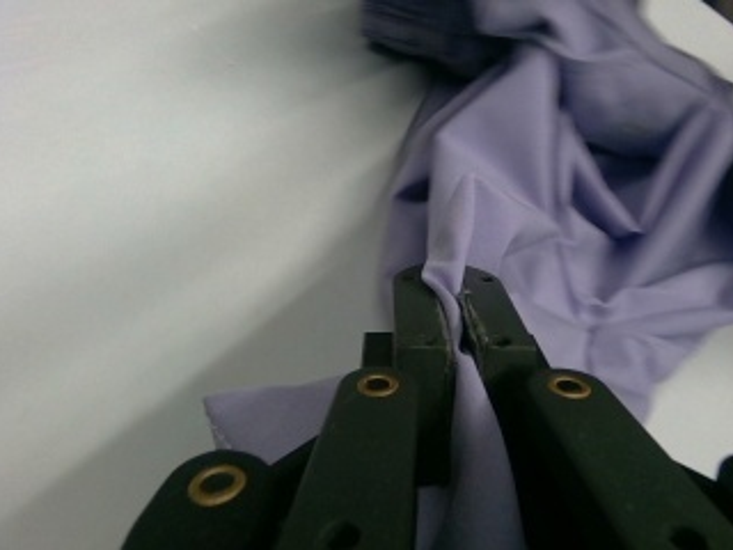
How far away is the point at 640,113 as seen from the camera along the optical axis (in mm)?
187

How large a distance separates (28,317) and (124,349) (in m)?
0.024

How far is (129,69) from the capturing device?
18.0cm

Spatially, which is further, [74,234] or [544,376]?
[74,234]

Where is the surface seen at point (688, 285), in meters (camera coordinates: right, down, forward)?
(0.129, 0.004, 0.190)

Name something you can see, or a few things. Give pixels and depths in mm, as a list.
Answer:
- fabric [452, 310]: 96 mm

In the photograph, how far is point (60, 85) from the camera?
6.62 inches

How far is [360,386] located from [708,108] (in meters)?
0.192

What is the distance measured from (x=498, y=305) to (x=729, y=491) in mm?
47

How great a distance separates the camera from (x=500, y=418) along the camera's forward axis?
7.7 centimetres

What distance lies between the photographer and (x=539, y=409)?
0.065 metres

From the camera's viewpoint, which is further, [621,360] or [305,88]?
[305,88]

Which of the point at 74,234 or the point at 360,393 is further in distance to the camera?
the point at 74,234

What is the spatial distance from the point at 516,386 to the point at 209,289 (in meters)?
0.101

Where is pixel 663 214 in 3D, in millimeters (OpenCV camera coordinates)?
(118, -24, 190)

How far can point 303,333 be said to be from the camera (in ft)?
0.495

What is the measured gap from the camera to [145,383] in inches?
5.18

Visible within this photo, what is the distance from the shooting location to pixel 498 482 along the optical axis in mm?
70
